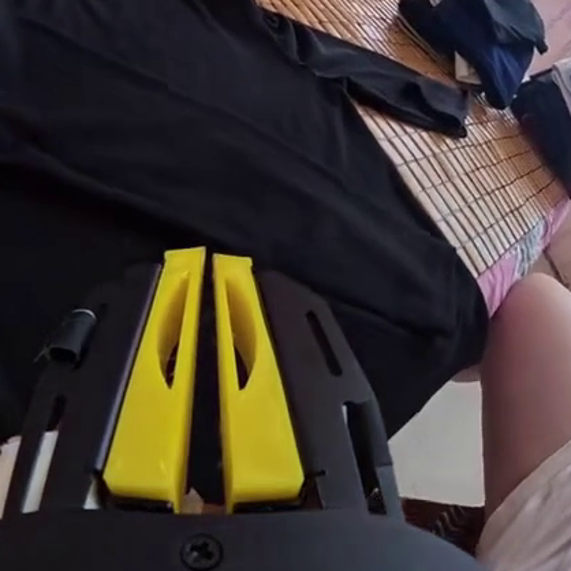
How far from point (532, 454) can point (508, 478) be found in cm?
3.5

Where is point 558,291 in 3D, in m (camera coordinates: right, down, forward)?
(0.387, 0.016, 0.479)

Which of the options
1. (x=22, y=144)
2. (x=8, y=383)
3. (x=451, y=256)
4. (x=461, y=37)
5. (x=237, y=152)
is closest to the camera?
(x=8, y=383)

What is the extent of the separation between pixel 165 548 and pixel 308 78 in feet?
1.526

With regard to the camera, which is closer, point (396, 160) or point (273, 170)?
point (273, 170)

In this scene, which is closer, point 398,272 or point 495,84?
point 398,272

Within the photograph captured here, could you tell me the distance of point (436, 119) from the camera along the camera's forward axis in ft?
1.721

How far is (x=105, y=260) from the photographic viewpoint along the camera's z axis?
0.235 meters

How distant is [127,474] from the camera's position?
0.198 feet

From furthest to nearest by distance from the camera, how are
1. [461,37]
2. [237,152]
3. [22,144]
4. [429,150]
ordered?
[461,37] > [429,150] > [237,152] > [22,144]

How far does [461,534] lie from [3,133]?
571 millimetres

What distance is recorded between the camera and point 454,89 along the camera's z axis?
602 mm

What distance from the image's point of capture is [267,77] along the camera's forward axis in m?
0.386

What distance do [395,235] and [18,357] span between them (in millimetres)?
332

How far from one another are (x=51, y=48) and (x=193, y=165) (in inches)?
7.34

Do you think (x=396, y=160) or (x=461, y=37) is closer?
(x=396, y=160)

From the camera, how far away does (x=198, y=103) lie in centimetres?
32.5

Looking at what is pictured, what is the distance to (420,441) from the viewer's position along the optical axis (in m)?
1.004

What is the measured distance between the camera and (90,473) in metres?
0.058

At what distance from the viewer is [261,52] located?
40.2 cm

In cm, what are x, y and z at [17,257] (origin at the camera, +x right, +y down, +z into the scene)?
(-16.9, -1.5, 20.6)

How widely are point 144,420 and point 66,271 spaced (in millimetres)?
191

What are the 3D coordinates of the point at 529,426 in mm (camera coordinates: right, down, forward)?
(267, 154, 365)
